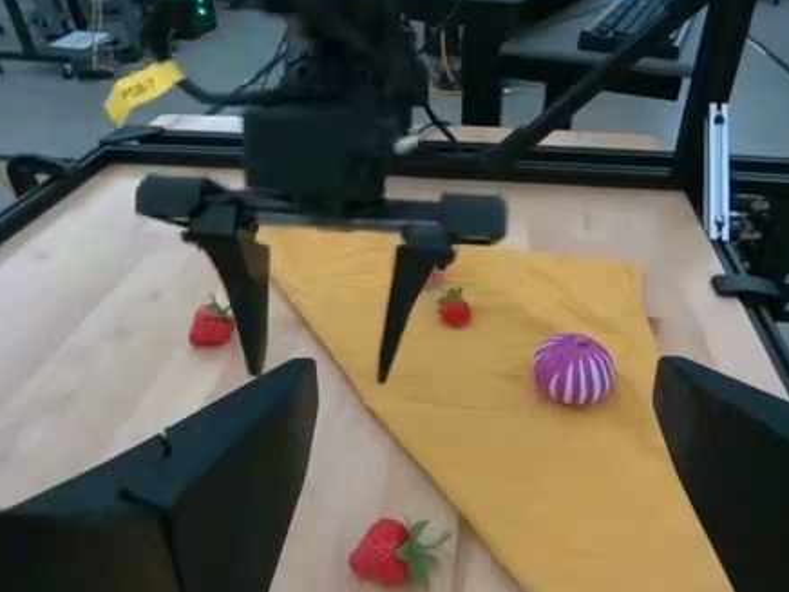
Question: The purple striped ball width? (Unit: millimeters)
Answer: 54 mm wide.

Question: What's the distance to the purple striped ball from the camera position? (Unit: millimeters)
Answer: Roughly 392 mm.

